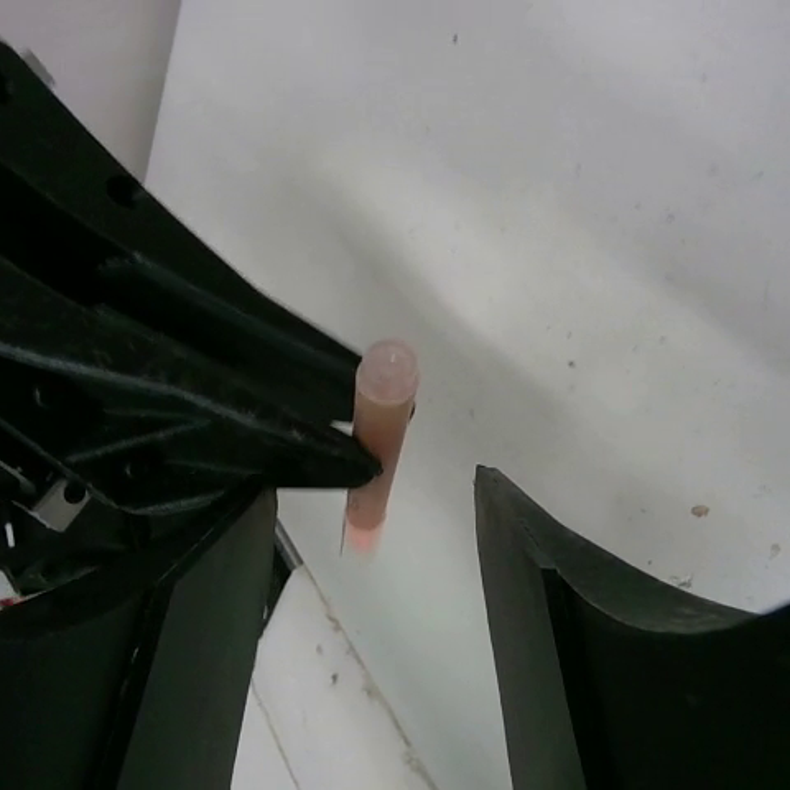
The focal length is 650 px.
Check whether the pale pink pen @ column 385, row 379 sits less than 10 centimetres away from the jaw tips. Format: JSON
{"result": true}
